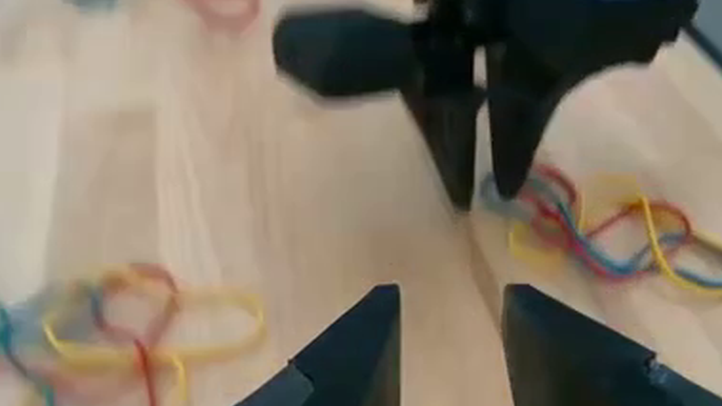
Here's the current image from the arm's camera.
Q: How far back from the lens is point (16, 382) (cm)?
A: 24.2 cm
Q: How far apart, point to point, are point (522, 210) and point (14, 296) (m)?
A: 0.238 m
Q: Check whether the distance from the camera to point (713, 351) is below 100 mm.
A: no
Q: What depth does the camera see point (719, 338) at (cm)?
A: 26.8 cm
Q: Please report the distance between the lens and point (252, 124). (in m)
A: 0.350 m
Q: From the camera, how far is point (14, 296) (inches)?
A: 10.6 in
